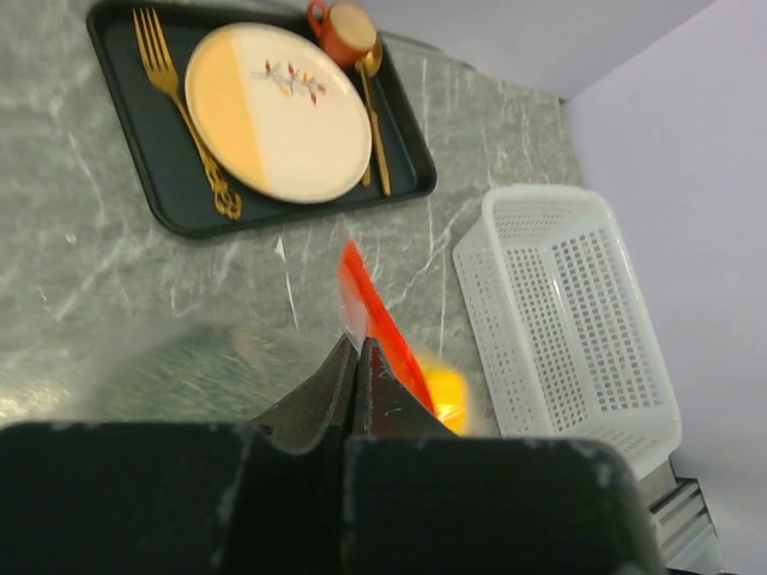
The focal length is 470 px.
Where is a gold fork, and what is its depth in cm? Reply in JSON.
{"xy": [180, 102], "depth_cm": 44.9}
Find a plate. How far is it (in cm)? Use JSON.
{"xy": [278, 110], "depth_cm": 50.5}
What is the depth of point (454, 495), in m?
0.031
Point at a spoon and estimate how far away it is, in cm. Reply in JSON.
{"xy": [373, 58], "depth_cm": 58.8}
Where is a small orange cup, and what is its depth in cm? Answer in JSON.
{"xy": [342, 26], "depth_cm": 52.9}
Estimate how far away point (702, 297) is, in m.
0.744
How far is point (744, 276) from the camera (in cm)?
69.7
